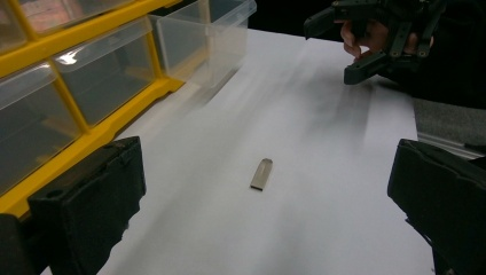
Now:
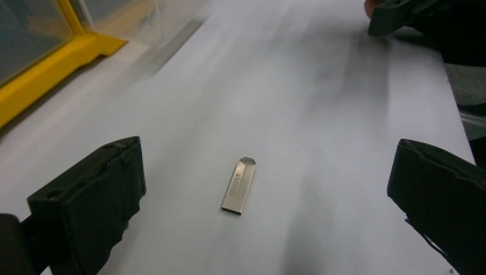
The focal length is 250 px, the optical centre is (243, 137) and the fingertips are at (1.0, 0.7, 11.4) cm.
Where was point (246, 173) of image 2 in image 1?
[266, 168]
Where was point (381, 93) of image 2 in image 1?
[361, 123]
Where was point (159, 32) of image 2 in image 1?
[207, 76]
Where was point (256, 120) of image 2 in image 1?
[273, 137]
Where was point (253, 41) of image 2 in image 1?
[273, 84]
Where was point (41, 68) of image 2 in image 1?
[137, 98]
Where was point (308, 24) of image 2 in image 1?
[314, 73]
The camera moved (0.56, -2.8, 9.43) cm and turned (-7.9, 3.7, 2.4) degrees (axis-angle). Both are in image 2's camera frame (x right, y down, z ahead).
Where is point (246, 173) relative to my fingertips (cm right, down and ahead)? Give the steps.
Match in image 1: (266, 168)
Lens distortion: small
With the camera's turn undone = (266, 168) rotated by (7.9, -3.7, -2.4) degrees = (250, 133)
Disparity in y = 133 - 173 = -40 px
Pixels from centre = 133 - 137 = -4 px
Depth = (focal length * move down - pixels from centre * move ahead) / disparity = (250 * (-2.8) - (-4) * 9.43) / (-40) = (-700 - (-37.72)) / (-40) = -662.28 / (-40) = 16.6 cm
Right of the camera = (x - centre x) * depth / focal length = (246 - 243) * 16.6 / 250 = 0.2 cm
Down from the camera = (y - centre y) * depth / focal length = (173 - 137) * 16.6 / 250 = 2.4 cm
Offset = (right, down, depth) - fingertips = (0.2, 2.4, 16.6) - (1.0, 0.7, 11.4) = (-0.8, 1.7, 5.2) cm
Between the fingers? no
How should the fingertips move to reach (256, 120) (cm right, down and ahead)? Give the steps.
Match in image 1: (273, 137)
Lens distortion: small
With the camera's turn undone = (273, 137) rotated by (7.9, -3.7, -2.4) degrees = (256, 101)
Disparity in y = 101 - 120 = -19 px
Pixels from centre = 101 - 137 = -36 px
Depth = (focal length * move down - pixels from centre * move ahead) / disparity = (250 * (-2.8) - (-36) * 9.43) / (-19) = (-700 - (-339.48)) / (-19) = -360.52 / (-19) = 19.0 cm
Right of the camera = (x - centre x) * depth / focal length = (256 - 243) * 19.0 / 250 = 1.0 cm
Down from the camera = (y - centre y) * depth / focal length = (120 - 137) * 19.0 / 250 = -1.3 cm
Offset = (right, down, depth) - fingertips = (1.0, -1.3, 19.0) - (1.0, 0.7, 11.4) = (0.0, -2.0, 7.6) cm
Between the fingers? no
